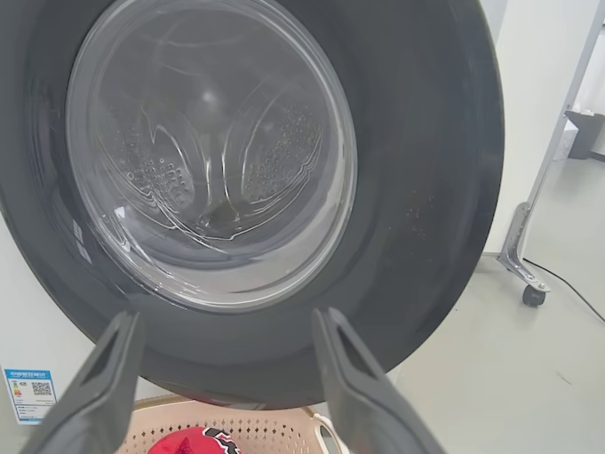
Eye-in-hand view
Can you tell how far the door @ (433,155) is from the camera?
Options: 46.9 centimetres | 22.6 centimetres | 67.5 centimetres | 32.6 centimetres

32.6 centimetres

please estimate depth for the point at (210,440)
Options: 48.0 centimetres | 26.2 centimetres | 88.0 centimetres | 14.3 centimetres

48.0 centimetres

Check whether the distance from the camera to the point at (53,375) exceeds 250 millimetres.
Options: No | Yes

Yes

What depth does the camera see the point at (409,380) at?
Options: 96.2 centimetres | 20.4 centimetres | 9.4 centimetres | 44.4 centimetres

96.2 centimetres

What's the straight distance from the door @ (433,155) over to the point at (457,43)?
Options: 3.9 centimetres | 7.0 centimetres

7.0 centimetres

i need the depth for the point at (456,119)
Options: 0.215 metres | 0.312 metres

0.312 metres

